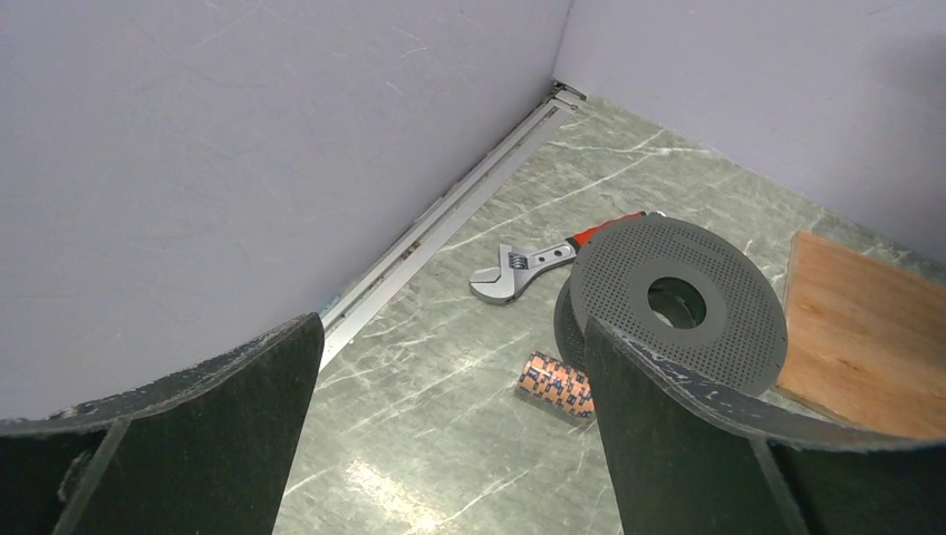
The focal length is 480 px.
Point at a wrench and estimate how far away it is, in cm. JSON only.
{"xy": [498, 283], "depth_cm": 49.3}
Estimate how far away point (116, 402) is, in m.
0.080
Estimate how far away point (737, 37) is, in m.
0.554
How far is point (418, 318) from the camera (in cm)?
47.9
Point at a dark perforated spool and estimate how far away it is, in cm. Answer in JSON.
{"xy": [652, 247], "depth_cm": 46.8}
